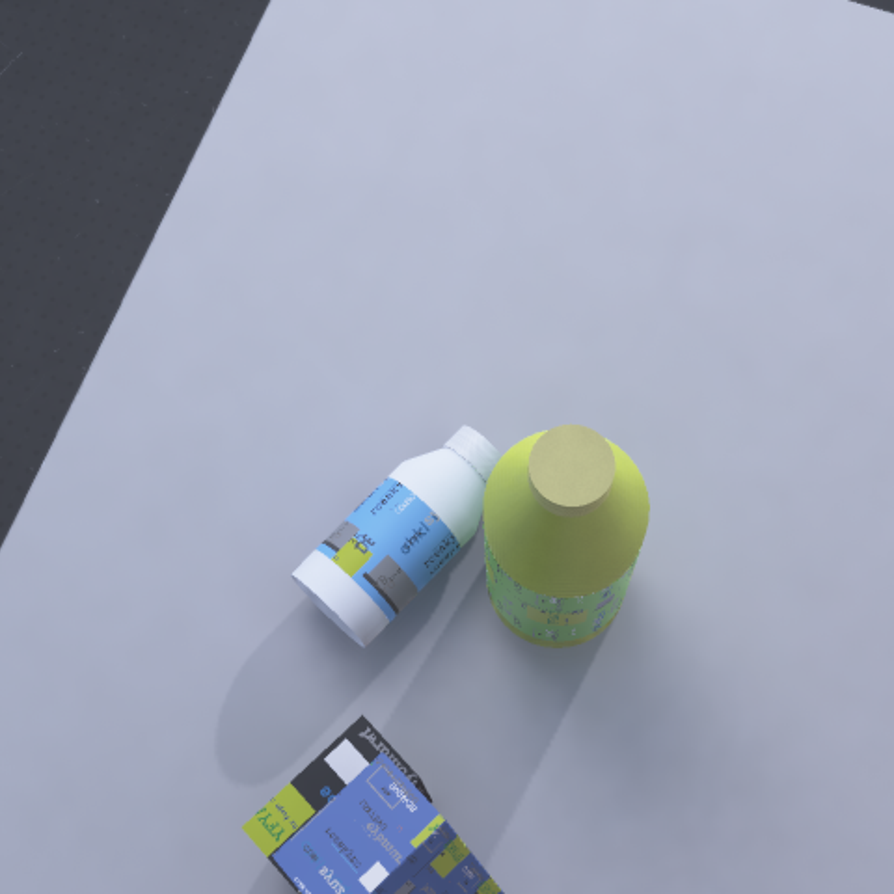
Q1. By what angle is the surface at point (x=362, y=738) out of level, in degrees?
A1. 0°

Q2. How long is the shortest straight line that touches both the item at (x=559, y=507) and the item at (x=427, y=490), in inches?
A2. 0.3 inches

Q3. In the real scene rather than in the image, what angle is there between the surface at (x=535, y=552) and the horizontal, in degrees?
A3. 60°

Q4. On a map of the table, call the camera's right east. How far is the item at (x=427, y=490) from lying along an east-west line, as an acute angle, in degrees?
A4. 47°

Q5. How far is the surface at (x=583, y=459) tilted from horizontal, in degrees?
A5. 0°

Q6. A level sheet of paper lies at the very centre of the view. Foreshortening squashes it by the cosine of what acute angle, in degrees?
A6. 19°

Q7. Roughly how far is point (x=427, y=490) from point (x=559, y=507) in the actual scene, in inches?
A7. 5.2 inches

